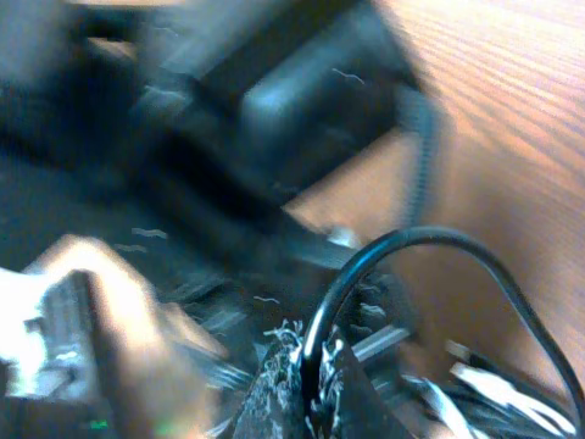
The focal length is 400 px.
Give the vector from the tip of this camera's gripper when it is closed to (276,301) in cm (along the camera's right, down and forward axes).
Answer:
(-0.7, -0.3, 5.5)

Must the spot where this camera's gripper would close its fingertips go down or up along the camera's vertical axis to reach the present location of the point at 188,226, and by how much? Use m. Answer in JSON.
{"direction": "up", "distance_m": 0.032}

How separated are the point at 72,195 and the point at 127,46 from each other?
0.164 feet

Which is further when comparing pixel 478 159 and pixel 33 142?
pixel 478 159

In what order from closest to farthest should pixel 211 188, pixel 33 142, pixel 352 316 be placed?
pixel 33 142 → pixel 211 188 → pixel 352 316

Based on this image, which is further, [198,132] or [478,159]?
[478,159]

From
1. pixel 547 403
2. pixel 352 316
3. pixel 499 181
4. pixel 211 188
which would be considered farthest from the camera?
pixel 499 181

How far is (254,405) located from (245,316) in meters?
0.082

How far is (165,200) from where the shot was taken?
0.418 feet

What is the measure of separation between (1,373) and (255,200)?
24.0cm

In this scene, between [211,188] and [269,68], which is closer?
[269,68]

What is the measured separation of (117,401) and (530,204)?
0.375 metres

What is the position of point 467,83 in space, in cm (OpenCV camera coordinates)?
(16.4, -12.7, 36.5)

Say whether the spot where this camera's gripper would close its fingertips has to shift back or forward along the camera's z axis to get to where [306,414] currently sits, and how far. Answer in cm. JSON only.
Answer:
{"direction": "back", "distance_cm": 3.0}

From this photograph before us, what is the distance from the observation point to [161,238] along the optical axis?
129 millimetres

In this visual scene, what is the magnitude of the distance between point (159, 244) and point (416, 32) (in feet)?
1.363

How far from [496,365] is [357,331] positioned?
0.453 ft

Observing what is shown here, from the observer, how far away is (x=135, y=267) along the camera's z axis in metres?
0.135

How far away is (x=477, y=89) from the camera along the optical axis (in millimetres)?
355

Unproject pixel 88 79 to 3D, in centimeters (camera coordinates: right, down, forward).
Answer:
(-5.6, -3.9, 10.9)

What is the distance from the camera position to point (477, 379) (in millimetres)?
237

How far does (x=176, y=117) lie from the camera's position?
0.369ft

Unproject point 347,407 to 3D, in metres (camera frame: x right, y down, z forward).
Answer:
(0.009, 0.030, 0.063)

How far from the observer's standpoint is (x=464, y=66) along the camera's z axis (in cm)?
37.6

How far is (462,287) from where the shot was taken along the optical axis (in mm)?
272

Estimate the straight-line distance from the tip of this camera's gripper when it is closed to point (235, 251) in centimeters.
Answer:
5.6

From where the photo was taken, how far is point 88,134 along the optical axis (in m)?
0.109
